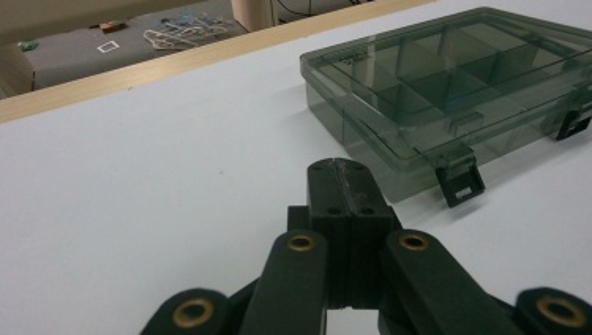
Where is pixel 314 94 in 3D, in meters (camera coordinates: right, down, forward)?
(0.015, -0.058, 0.272)

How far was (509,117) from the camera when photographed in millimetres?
210

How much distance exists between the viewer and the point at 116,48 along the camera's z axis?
201.4 centimetres

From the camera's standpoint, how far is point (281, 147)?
26.8 cm

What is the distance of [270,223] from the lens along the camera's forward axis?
0.216m

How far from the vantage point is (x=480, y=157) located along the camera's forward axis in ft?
0.752

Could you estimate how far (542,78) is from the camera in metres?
0.208

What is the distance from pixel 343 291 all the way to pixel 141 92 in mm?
320

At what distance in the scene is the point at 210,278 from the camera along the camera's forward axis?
19.0 centimetres

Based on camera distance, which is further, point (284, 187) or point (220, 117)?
point (220, 117)

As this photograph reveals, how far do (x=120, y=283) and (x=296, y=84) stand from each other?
0.223 m

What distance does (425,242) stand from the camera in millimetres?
72

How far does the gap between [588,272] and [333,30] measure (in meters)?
0.344

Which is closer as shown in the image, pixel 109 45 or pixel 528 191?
pixel 528 191

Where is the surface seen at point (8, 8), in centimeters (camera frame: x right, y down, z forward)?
(-102.3, -56.6, 124.6)

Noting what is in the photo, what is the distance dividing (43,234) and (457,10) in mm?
506

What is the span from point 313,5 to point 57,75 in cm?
151.6

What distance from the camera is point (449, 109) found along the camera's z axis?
0.616 feet

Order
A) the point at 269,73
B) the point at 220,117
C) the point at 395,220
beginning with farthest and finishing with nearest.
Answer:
the point at 269,73 → the point at 220,117 → the point at 395,220

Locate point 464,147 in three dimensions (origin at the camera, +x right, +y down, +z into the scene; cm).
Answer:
(10.2, -1.2, 20.2)

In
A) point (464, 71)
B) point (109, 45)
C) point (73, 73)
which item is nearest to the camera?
point (464, 71)

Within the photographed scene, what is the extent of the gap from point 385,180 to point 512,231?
8.0cm

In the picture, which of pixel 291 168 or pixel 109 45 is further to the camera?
pixel 109 45
